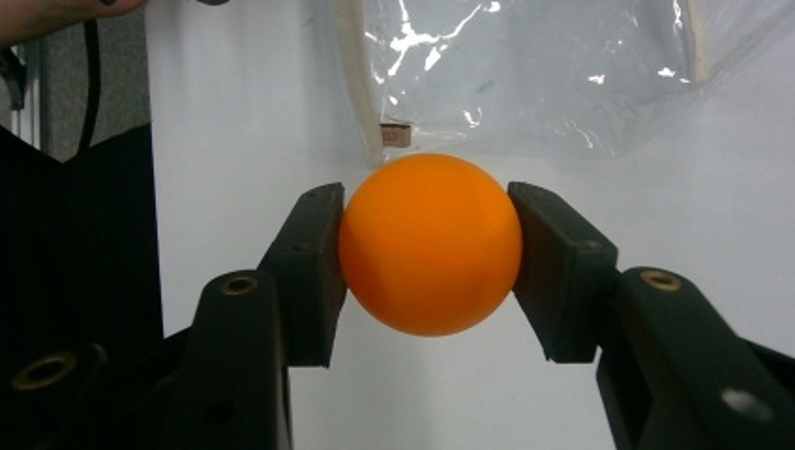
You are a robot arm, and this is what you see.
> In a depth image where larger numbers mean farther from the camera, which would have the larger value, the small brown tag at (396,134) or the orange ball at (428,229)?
the small brown tag
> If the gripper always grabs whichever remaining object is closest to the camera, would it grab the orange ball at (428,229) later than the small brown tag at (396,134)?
no
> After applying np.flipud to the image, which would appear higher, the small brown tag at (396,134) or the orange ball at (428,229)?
the orange ball
